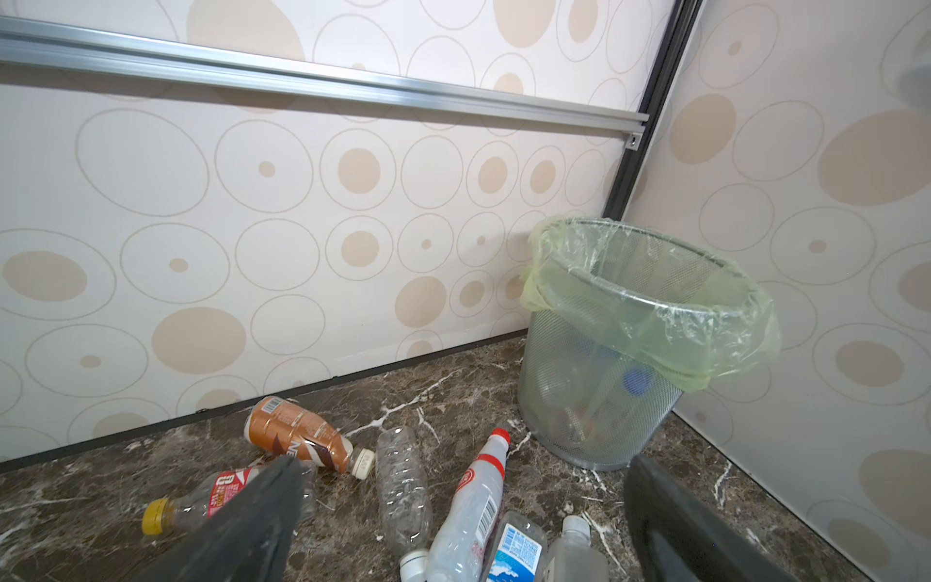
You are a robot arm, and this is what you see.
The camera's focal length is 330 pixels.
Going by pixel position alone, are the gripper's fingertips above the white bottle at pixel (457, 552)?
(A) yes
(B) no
(A)

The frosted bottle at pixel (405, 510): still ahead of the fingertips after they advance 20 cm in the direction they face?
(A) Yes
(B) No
(B)

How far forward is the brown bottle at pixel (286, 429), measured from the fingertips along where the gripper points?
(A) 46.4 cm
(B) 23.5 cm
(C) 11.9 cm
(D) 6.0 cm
(B)

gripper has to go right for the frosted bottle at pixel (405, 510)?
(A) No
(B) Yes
(A)

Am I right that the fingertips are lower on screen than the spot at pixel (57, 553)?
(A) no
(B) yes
(A)

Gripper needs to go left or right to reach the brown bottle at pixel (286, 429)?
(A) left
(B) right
(A)

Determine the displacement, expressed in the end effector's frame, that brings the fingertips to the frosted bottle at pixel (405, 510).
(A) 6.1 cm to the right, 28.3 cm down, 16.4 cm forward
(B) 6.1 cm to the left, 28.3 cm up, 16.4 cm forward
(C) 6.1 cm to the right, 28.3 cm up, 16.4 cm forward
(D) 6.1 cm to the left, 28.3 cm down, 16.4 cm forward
(D)

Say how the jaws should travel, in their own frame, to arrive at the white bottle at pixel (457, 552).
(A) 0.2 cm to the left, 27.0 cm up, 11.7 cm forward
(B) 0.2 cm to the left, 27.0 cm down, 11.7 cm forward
(B)

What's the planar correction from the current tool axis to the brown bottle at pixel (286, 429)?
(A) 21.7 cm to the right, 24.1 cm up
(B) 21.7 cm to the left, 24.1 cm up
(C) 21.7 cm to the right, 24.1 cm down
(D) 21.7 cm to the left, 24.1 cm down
(D)

